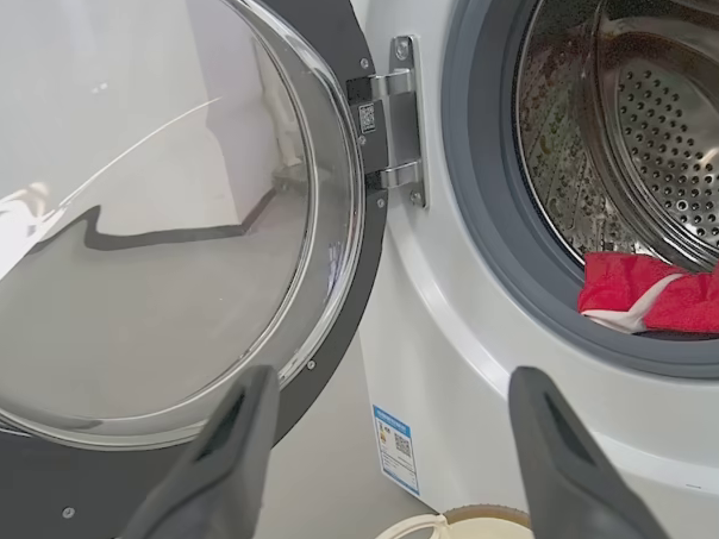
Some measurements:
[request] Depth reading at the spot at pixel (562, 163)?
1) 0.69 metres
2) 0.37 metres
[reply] 1
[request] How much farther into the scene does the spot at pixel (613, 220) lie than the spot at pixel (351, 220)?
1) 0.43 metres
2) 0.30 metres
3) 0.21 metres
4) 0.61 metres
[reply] 3
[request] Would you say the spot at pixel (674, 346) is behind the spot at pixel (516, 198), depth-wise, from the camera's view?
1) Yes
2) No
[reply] 2
